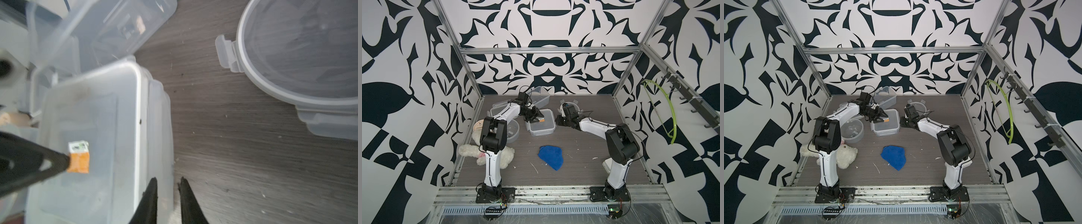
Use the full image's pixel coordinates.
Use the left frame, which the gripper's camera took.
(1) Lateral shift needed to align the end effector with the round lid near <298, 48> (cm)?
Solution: 13.0 centimetres right, roughly.
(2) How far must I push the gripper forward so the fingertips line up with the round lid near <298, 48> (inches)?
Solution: That'd be 3.4 inches.
